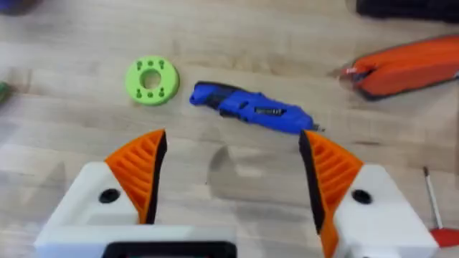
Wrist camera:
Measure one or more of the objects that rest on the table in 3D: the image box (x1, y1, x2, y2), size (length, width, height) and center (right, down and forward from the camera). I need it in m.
green object: [126, 56, 179, 105], [0.089, 0.085, 0.021], [-0.131, -0.082, 0.457] m

